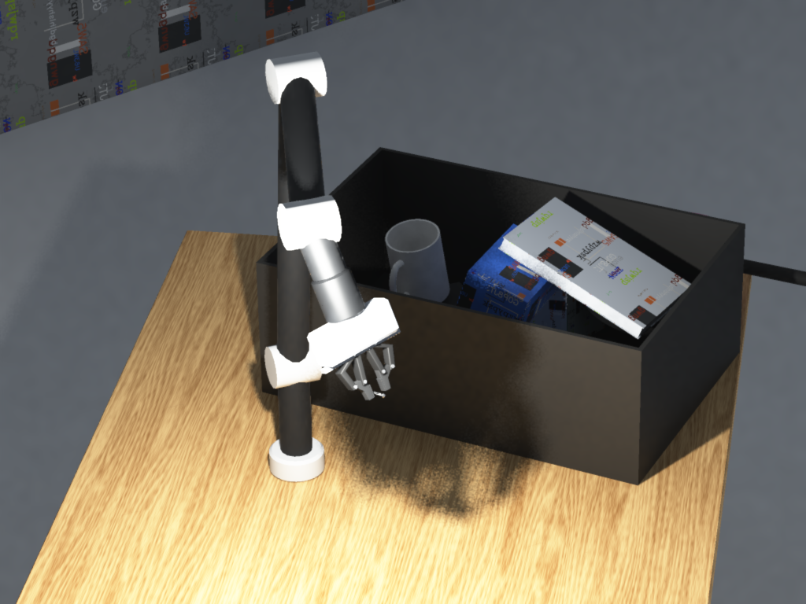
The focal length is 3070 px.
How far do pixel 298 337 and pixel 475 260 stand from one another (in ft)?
1.974

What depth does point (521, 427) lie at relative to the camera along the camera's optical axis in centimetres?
435.4

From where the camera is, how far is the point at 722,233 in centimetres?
452.4

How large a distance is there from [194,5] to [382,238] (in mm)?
2746

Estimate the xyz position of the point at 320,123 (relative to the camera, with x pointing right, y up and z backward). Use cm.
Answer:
(-19.4, 42.3, -725.9)

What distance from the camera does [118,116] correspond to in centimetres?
731.0

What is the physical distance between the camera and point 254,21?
7.577 meters

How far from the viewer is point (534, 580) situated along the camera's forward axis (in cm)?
411.3

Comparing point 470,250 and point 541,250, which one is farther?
point 470,250

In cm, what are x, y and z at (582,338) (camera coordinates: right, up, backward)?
(24.7, -5.0, -423.4)

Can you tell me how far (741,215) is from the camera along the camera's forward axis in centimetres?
682.6

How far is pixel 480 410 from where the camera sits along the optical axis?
437.3 cm

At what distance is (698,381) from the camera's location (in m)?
4.461

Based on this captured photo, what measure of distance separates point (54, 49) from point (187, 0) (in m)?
0.378

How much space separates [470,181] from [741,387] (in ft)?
5.447

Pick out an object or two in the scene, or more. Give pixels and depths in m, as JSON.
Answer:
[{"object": "book", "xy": [595, 267], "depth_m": 4.438}]

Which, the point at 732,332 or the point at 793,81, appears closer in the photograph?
the point at 732,332

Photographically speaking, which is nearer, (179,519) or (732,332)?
(179,519)
